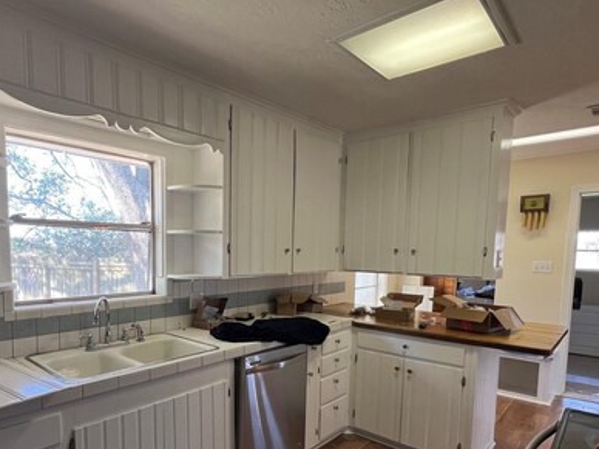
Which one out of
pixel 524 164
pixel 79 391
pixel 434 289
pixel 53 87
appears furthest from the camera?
pixel 434 289

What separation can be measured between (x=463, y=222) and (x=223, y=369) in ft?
6.51

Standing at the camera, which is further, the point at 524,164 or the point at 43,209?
the point at 524,164

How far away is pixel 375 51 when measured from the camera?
217 cm

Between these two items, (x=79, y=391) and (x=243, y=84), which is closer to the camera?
(x=79, y=391)

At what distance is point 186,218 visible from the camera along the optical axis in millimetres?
2567

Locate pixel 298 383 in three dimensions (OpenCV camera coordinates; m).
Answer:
(-0.02, 1.01, 2.44)

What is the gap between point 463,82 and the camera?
2566 millimetres

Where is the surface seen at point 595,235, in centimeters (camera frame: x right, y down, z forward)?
(438, 26, 695)

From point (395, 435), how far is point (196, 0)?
2858 millimetres

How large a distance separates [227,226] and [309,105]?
3.33ft

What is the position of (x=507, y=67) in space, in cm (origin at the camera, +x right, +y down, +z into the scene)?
(101, -76, 237)

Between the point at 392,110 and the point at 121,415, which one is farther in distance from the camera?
the point at 392,110

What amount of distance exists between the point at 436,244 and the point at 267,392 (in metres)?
1.68

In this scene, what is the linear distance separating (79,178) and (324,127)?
1.91m

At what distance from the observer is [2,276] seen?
1631 millimetres

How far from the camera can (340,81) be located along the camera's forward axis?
248 cm

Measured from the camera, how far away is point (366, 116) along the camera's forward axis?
3141 mm

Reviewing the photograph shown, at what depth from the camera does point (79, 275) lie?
201 cm

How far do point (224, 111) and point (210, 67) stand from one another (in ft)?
1.00

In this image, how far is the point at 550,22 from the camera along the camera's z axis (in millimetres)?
1939

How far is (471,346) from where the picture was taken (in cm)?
260

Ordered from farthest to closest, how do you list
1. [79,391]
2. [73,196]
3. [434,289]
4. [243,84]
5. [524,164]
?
[434,289]
[524,164]
[243,84]
[73,196]
[79,391]
